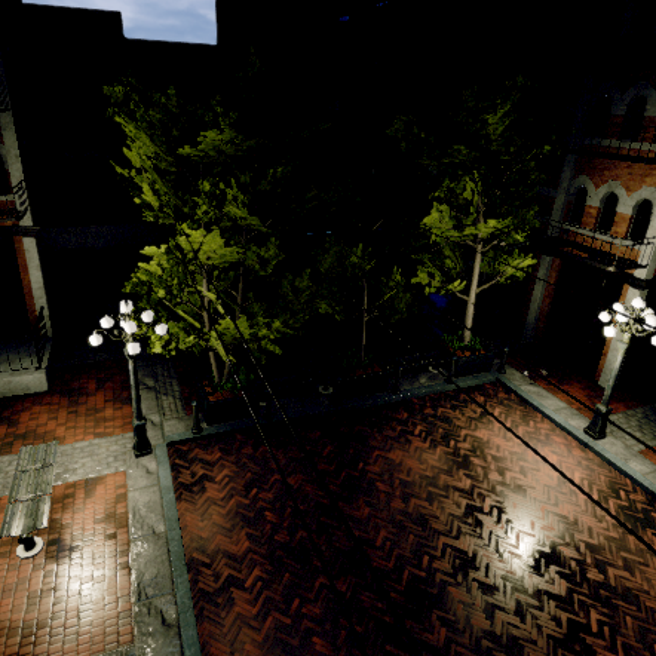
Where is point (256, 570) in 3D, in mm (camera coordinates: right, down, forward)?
(-1298, 4208, 8524)

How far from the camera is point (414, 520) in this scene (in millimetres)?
9832

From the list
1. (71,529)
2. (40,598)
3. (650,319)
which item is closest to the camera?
(40,598)

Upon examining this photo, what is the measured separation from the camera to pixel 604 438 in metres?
12.4

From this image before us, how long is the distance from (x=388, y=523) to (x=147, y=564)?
4.51 meters

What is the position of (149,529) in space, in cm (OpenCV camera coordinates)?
(-337, 372, 890)

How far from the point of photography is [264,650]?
24.2 feet

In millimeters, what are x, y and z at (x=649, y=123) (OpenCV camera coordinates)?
(8181, -5270, 12450)

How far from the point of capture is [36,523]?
26.7ft

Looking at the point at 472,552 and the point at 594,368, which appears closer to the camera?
the point at 472,552

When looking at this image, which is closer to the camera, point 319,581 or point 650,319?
point 319,581

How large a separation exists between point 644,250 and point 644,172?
6.74 feet

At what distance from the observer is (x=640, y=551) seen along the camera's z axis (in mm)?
9652

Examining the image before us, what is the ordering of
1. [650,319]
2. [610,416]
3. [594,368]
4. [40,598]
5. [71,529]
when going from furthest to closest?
1. [594,368]
2. [610,416]
3. [650,319]
4. [71,529]
5. [40,598]

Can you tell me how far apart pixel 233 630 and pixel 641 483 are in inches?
358

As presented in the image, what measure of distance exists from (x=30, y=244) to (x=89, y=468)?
6805mm

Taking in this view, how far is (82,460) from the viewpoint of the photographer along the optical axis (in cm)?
1029

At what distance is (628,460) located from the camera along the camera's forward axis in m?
11.8

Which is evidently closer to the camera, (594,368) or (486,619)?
(486,619)

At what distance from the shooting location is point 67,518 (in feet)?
29.4

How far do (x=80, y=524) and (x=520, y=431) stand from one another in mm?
10300

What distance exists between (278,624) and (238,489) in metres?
2.93

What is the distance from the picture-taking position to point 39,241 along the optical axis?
14719 millimetres
